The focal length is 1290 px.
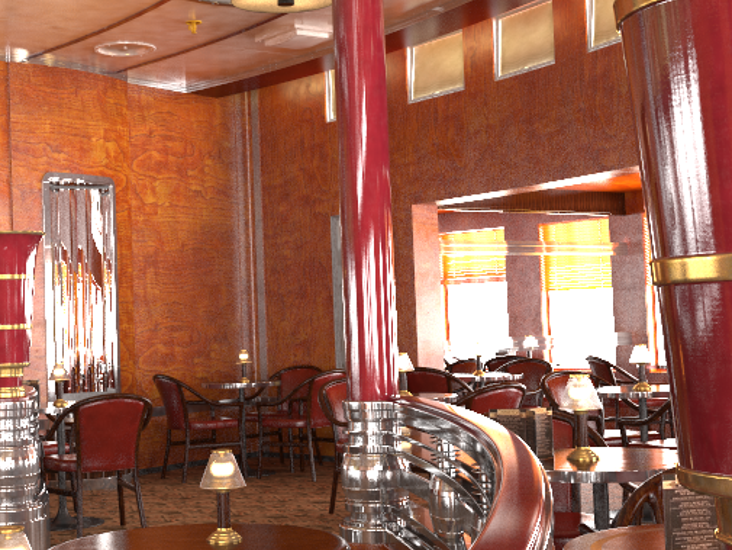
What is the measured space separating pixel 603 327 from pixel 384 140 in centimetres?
697

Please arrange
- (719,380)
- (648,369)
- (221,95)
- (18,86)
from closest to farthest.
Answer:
(719,380) → (18,86) → (221,95) → (648,369)

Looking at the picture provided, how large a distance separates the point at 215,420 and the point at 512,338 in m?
2.68

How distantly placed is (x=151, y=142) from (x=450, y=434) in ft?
23.1

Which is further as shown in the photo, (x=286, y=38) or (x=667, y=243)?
(x=286, y=38)

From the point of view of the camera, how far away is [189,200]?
35.5 ft

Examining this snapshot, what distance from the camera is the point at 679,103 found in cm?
105

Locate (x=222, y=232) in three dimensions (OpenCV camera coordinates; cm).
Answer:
(-125, -37, 1114)

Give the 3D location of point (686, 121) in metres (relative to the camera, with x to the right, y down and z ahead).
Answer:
(0.25, -0.12, 1.05)

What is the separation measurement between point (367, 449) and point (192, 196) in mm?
6225

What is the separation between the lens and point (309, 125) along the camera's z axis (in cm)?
1096

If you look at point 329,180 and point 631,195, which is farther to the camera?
point 631,195

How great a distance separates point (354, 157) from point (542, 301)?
637cm

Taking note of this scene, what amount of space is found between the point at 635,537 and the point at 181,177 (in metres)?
8.56

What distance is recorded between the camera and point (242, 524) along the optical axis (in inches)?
152

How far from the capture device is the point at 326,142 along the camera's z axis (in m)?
10.8

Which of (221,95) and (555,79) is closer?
(555,79)

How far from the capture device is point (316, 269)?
10.9 m

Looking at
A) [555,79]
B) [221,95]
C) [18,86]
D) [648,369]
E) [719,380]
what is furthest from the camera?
[648,369]

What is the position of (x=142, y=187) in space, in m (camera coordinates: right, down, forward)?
(-1.82, -0.71, 10.36)

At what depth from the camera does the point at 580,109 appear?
8.50 m

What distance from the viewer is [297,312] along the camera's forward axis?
11.1 metres

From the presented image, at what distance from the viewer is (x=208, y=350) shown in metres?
10.9
